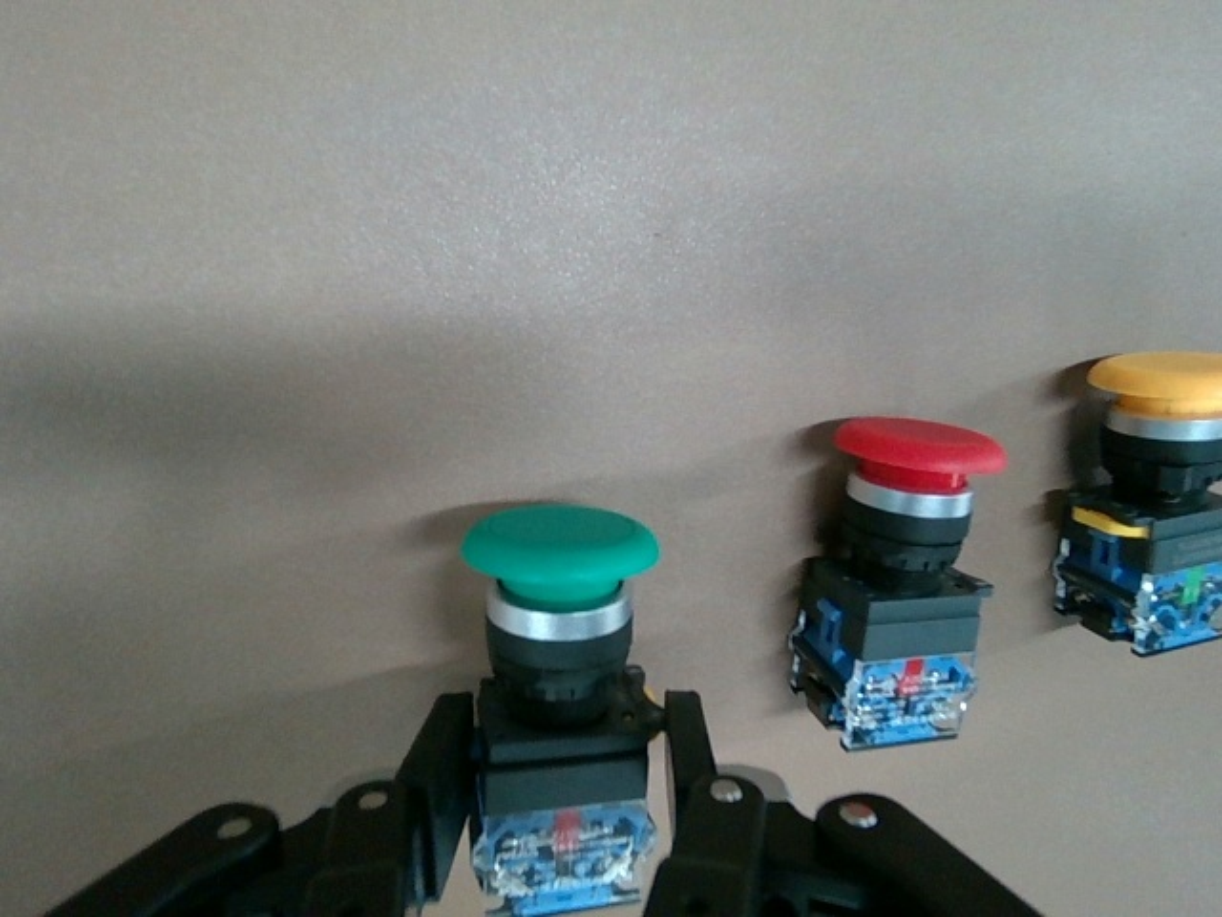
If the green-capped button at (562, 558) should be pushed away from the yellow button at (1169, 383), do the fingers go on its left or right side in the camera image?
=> right
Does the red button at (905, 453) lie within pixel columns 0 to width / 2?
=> no
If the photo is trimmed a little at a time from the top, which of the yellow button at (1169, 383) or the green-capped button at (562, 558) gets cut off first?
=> the yellow button
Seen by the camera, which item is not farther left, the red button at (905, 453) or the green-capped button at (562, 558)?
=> the red button
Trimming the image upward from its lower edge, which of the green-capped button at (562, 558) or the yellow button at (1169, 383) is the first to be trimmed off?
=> the green-capped button
